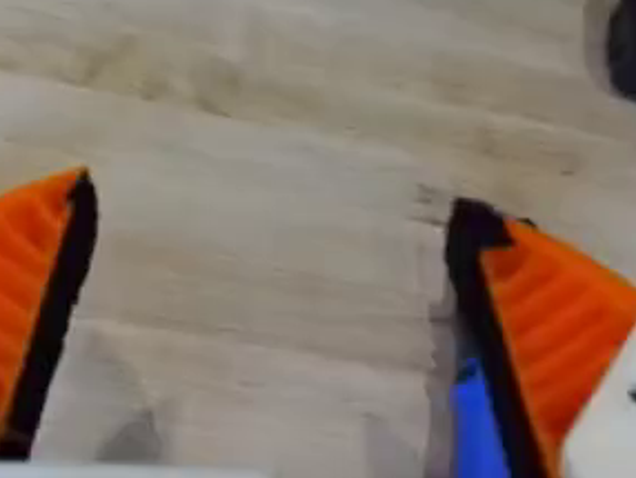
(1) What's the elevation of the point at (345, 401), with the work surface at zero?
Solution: 0.0 cm
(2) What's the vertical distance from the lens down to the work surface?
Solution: 41.5 cm
